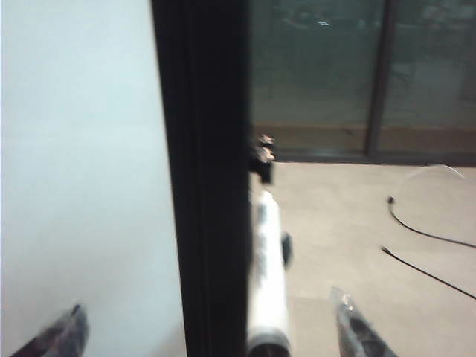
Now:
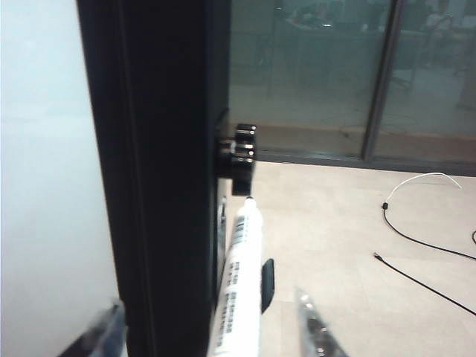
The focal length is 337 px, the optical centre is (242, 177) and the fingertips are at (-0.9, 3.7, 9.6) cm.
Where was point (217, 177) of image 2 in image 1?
[249, 171]
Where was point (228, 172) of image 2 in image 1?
[256, 165]
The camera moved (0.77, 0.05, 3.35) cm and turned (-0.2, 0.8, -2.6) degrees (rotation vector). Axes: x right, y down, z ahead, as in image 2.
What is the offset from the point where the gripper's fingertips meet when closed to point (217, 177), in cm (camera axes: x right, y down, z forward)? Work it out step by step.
Match in image 1: (249, 171)
Lens distortion: small
With the camera's turn undone = (249, 171) rotated by (0.2, -0.8, 2.6) degrees = (245, 170)
Shift in x = 245 − 217 = 28 px
Pixels from centre = 245 − 242 = 3 px
Depth = (focal length × move right − pixels from centre × move ahead) / shift = (337 × 0.77 − 3 × 3.35) / 28 = (259.49 − 10.05) / 28 = 249.44 / 28 = 8.9 cm
Right of the camera = (x − centre x) × depth / focal length = (217 − 242) × 8.9 / 337 = -0.7 cm
Down from the camera = (y − centre y) × depth / focal length = (177 − 177) × 8.9 / 337 = 0.0 cm
From the fingertips = (right, down, depth) − fingertips = (-0.7, 0.0, 8.9) − (-0.9, 3.7, 9.6) = (0.2, -3.7, -0.7) cm
Between the fingers? no
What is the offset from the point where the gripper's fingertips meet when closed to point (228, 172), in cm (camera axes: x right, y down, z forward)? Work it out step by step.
Match in image 1: (256, 165)
Lens distortion: small
With the camera's turn undone = (256, 165) rotated by (0.2, -0.8, 2.6) degrees = (252, 164)
Shift in x = 252 − 228 = 24 px
Pixels from centre = 252 − 242 = 10 px
Depth = (focal length × move right − pixels from centre × move ahead) / shift = (337 × 0.77 − 10 × 3.35) / 24 = (259.49 − 33.5) / 24 = 225.99 / 24 = 9.4 cm
Right of the camera = (x − centre x) × depth / focal length = (228 − 242) × 9.4 / 337 = -0.4 cm
Down from the camera = (y − centre y) × depth / focal length = (172 − 177) × 9.4 / 337 = -0.1 cm
From the fingertips = (right, down, depth) − fingertips = (-0.4, -0.1, 9.4) − (-0.9, 3.7, 9.6) = (0.5, -3.8, -0.2) cm
Between the fingers? no
